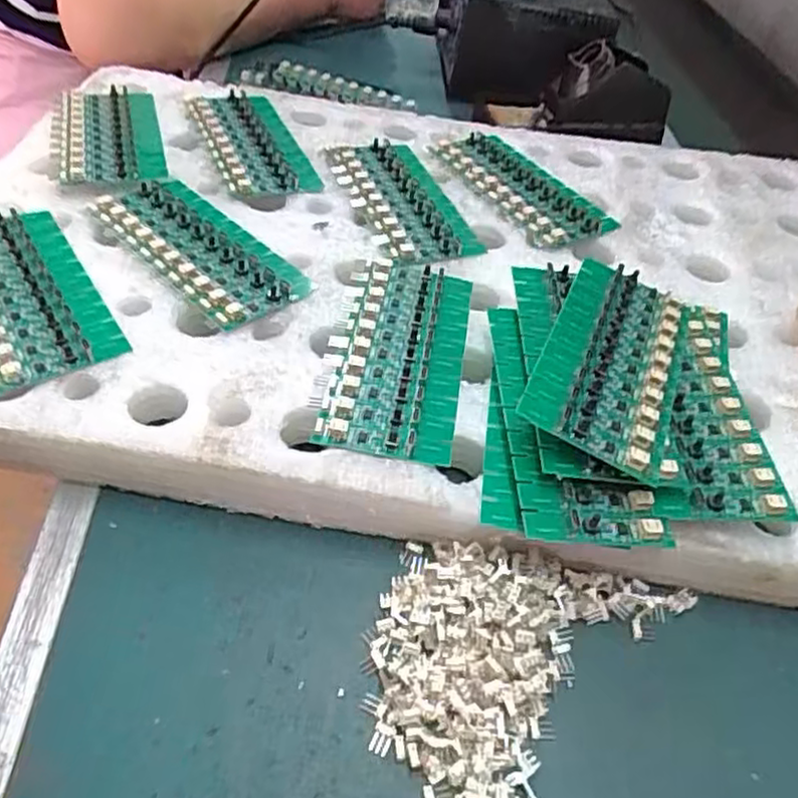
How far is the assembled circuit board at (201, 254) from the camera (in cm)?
40.0
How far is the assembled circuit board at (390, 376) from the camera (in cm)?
35.8
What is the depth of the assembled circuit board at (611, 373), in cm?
33.1
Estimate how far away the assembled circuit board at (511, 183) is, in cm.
48.8
